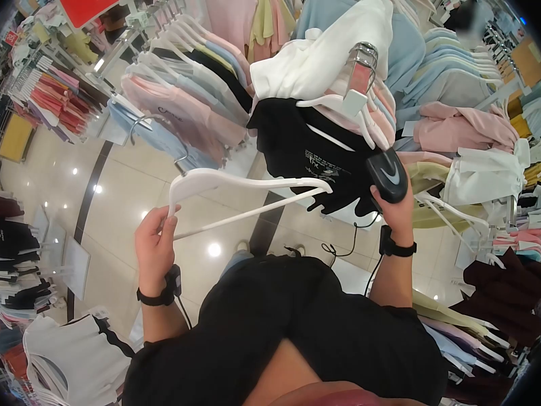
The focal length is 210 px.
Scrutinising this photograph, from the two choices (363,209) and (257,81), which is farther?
(363,209)

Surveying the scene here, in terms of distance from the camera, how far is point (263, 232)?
4.890ft

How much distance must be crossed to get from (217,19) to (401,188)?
2.468ft

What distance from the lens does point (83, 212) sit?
1453 mm

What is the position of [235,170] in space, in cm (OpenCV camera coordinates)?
(-24.8, -23.2, 144.9)

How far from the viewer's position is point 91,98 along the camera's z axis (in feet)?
3.128

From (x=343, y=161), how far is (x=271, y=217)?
0.999 metres

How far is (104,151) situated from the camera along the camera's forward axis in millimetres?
1586

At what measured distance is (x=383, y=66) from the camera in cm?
35.2

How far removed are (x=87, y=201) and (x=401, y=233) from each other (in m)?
2.387

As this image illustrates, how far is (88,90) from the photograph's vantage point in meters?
0.882

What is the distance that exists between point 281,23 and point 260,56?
0.187 meters

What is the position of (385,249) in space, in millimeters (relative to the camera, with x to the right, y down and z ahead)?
(262, 105, 411)

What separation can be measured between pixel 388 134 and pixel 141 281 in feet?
2.086

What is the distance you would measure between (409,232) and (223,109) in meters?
0.557

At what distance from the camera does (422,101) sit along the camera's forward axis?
0.528 m

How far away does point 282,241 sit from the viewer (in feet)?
4.857

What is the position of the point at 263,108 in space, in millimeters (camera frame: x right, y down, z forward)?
(-16, -240, 492)

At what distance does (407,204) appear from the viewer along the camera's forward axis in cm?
35.1
